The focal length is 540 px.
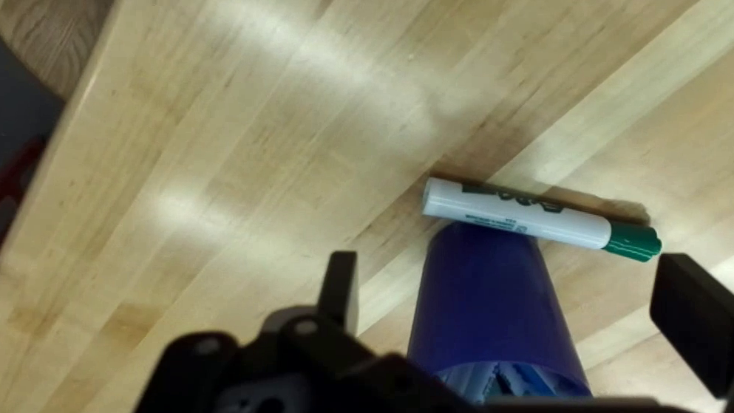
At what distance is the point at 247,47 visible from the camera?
0.774 ft

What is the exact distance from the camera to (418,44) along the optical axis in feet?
0.740

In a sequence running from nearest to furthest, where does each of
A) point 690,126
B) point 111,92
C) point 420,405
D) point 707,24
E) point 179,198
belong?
point 420,405, point 707,24, point 690,126, point 111,92, point 179,198

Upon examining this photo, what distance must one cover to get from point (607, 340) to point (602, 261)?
7.2 cm

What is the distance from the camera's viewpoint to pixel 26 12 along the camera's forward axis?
59.7cm

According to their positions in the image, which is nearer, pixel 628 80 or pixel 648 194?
pixel 628 80

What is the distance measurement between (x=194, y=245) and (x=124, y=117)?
84mm

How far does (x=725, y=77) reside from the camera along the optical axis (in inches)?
8.60

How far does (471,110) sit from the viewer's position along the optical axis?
24.2 cm

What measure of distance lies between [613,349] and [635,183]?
0.437 feet

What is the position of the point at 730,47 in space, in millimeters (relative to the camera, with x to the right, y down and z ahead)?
(148, -65, 211)

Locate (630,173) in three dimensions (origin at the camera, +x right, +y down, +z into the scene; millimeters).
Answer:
(127, -16, 253)

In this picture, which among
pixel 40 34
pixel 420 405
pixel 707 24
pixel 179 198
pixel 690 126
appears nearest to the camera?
pixel 420 405

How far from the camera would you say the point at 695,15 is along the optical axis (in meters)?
0.205

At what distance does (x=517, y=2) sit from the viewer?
210mm

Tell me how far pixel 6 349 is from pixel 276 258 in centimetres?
23.3

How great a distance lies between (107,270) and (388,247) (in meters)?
0.173

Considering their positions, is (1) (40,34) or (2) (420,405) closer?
(2) (420,405)

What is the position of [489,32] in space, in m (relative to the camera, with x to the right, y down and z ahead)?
(0.050, -0.071, 0.219)

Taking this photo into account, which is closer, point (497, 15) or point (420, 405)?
point (420, 405)

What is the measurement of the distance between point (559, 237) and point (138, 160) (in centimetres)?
21.4

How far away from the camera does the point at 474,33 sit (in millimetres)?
220

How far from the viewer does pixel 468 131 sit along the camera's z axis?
249 millimetres
